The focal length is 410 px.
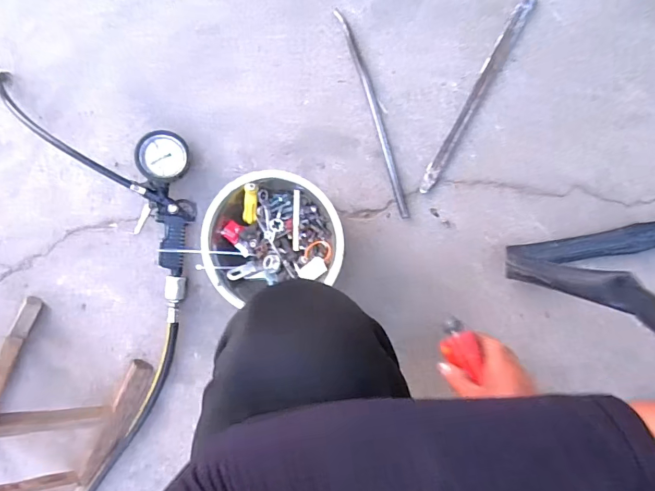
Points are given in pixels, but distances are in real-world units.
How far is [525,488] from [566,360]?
45.0 centimetres

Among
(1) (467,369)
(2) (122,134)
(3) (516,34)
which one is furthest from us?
(2) (122,134)

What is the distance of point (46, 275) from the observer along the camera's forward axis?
0.68 meters

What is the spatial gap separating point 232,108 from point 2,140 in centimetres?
39.5

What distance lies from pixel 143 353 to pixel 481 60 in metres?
0.66

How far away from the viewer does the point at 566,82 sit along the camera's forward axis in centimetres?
53.3

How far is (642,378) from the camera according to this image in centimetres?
50.1

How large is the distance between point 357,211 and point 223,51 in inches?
12.19

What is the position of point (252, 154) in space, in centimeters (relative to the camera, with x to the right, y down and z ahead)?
(-11.1, -13.5, 61.1)

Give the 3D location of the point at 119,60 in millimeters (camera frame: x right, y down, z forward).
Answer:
(-317, -283, 634)

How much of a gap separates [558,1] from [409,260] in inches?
14.98

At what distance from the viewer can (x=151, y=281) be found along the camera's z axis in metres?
0.64

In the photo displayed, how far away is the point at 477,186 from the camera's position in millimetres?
561

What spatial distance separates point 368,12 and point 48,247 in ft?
2.01

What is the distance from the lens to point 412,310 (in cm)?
58.2

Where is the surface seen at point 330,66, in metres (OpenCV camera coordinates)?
(0.004, -0.253, 0.584)

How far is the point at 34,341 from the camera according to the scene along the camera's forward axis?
0.68m

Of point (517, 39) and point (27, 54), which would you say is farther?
point (27, 54)

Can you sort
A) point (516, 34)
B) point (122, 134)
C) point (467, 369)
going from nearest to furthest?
point (467, 369) → point (516, 34) → point (122, 134)

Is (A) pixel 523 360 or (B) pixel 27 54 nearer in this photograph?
(A) pixel 523 360

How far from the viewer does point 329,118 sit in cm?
58.9

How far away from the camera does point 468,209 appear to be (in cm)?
56.2
